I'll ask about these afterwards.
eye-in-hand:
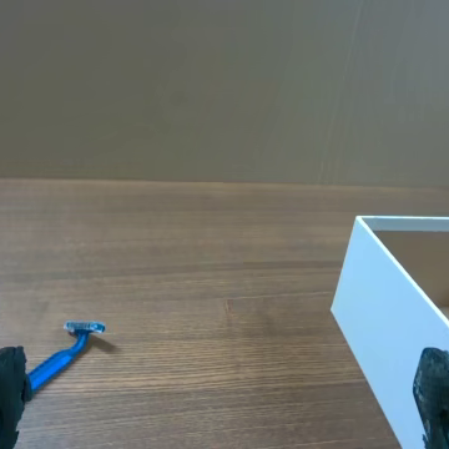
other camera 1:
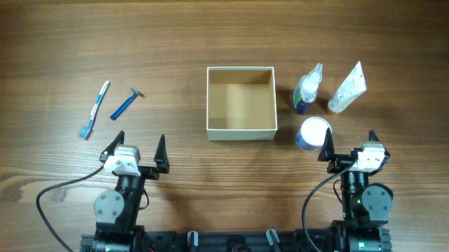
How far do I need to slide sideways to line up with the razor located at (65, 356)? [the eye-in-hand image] Left: 121 millimetres.
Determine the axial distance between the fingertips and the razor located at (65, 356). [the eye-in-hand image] 163 millimetres.
